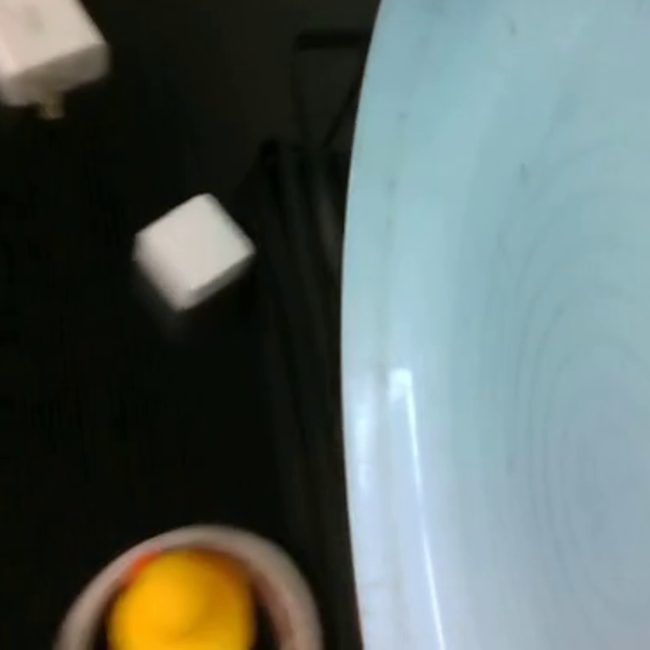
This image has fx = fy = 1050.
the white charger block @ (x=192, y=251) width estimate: 45 millimetres.
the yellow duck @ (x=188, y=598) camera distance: 391 millimetres.
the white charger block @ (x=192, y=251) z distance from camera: 453 millimetres.
